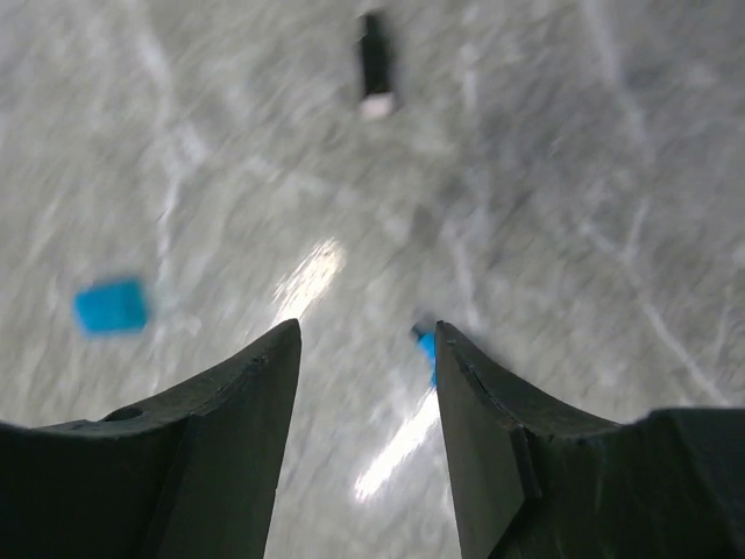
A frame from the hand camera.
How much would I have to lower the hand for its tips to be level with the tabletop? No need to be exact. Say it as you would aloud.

Seven centimetres

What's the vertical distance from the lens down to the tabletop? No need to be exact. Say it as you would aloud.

Twenty-one centimetres

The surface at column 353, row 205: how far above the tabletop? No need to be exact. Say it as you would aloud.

Zero centimetres

